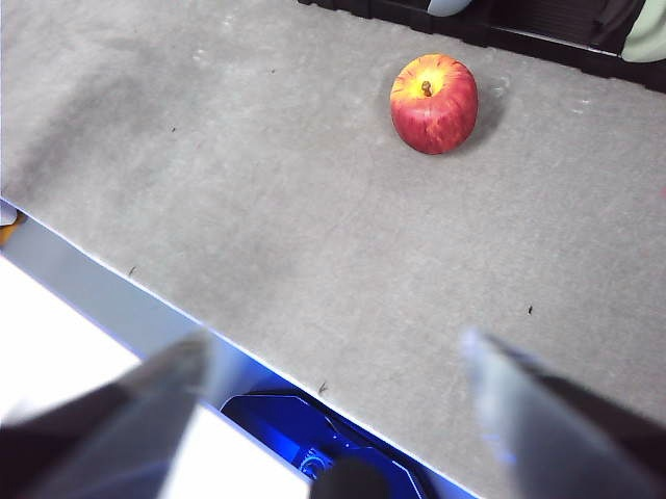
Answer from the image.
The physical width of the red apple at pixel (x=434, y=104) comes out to 6.7 cm.
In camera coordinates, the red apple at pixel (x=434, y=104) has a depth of 35.3 cm.
